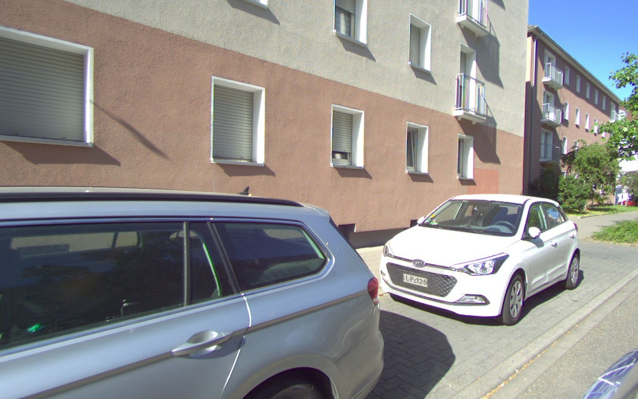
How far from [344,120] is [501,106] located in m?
8.08

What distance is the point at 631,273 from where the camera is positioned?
7353mm

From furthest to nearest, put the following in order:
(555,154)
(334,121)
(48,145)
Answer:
1. (555,154)
2. (334,121)
3. (48,145)

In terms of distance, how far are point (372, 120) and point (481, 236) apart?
499 centimetres

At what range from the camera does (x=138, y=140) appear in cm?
548

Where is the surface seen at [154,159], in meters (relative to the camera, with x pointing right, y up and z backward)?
(-2.53, 0.60, -5.64)

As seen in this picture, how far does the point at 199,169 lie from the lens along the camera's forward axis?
6133mm

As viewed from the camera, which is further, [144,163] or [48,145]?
[144,163]

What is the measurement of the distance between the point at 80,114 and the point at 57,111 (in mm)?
271

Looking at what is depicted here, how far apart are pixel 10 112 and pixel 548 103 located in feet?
105

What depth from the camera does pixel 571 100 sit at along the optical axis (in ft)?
102

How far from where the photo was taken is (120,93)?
529 cm

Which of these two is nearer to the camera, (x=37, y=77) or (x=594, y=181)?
(x=37, y=77)

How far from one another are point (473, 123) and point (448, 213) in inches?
319

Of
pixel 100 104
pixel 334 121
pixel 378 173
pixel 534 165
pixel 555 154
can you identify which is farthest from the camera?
pixel 555 154

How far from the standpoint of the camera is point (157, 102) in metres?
5.65

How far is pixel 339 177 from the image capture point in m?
8.35

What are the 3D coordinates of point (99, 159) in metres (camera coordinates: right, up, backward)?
(-3.08, 0.54, -5.14)

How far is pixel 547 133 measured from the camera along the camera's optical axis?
92.3 feet

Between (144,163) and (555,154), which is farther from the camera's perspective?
(555,154)

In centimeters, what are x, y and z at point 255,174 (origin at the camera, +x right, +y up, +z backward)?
(-119, 45, -686)

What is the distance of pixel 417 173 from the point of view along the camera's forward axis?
1038 centimetres

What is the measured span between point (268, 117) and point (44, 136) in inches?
138
